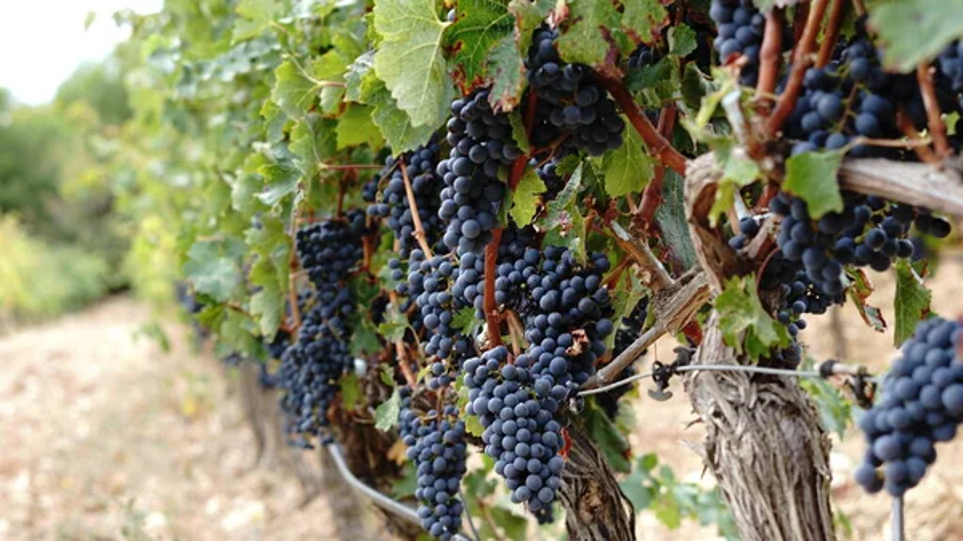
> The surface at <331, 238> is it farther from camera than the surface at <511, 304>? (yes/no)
yes
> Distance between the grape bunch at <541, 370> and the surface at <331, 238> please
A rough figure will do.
about 37 cm
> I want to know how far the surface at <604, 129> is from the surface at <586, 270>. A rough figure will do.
about 14 cm
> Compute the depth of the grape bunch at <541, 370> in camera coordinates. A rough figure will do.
about 96 cm
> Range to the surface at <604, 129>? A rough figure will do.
about 87 cm
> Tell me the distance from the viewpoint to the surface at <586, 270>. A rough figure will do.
about 97 cm
